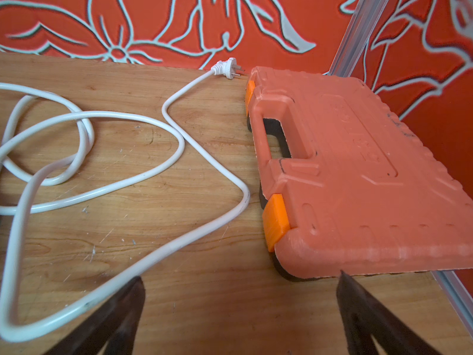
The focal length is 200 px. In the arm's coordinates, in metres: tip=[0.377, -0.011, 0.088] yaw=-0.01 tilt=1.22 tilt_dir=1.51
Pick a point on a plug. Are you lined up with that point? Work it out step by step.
Plug: at (224, 68)
Where the gripper would land, going straight down: (229, 317)
Error right in the image ≈ -0.029 m
Error up in the image ≈ 0.355 m
Image right, in the arm's axes = (cos(yaw), sin(yaw)) = (cos(-0.01), sin(-0.01)) = (1.000, -0.010)
Image up, in the arm's axes = (-sin(yaw), cos(yaw)) = (0.010, 1.000)
Move = error right × image right + error up × image up = -0.029 × (1.000, -0.010) + 0.355 × (0.010, 1.000) = (-0.025, 0.355) m
New position = tip + move = (0.377, -0.011) + (-0.025, 0.355) = (0.352, 0.344) m
Length of the move = √((-0.025)² + 0.355²) = 0.356 m
Lined up (within 0.02 m)? 0.356 ≥ 0.02, so no
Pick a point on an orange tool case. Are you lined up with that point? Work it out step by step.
Orange tool case: at (363, 172)
Where the gripper would land, going straight down: (229, 317)
Error right in the image ≈ 0.114 m
Error up in the image ≈ 0.098 m
Image right, in the arm's axes = (cos(yaw), sin(yaw)) = (cos(-0.01), sin(-0.01)) = (1.000, -0.010)
Image up, in the arm's axes = (-sin(yaw), cos(yaw)) = (0.010, 1.000)
Move = error right × image right + error up × image up = 0.114 × (1.000, -0.010) + 0.098 × (0.010, 1.000) = (0.115, 0.097) m
New position = tip + move = (0.377, -0.011) + (0.115, 0.097) = (0.492, 0.086) m
Length of the move = √(0.115² + 0.097²) = 0.150 m
Lined up (within 0.02 m)? 0.150 ≥ 0.02, so no
